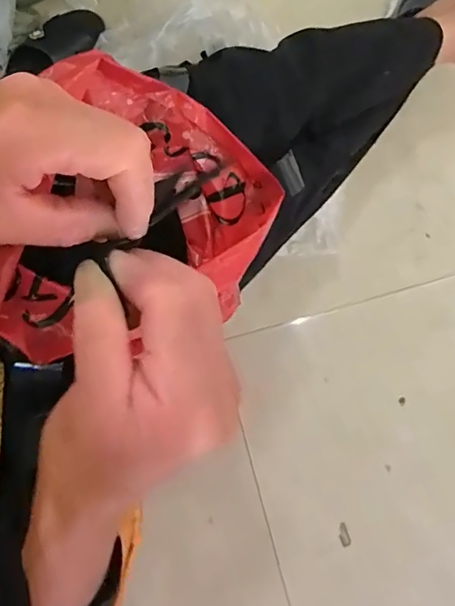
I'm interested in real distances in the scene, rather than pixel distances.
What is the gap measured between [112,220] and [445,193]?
684mm

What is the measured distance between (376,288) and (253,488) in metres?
0.312

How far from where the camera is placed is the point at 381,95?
0.528m

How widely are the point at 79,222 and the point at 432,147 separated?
69.2 cm

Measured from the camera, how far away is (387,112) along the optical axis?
573 millimetres

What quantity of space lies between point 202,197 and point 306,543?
55.9 centimetres

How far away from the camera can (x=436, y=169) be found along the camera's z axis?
73.9 cm

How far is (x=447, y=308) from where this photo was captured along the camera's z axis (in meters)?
0.759

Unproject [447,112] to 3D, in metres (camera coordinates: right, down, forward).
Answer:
(0.332, -0.297, 0.715)

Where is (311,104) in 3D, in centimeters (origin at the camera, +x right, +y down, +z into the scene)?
(8.4, -20.4, 45.9)

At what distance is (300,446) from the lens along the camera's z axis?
770mm

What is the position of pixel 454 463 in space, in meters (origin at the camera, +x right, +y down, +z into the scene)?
(0.296, 0.179, 0.796)

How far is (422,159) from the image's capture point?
733mm

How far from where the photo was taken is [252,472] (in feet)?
2.504

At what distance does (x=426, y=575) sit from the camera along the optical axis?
32.27 inches

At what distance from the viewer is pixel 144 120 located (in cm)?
33.6
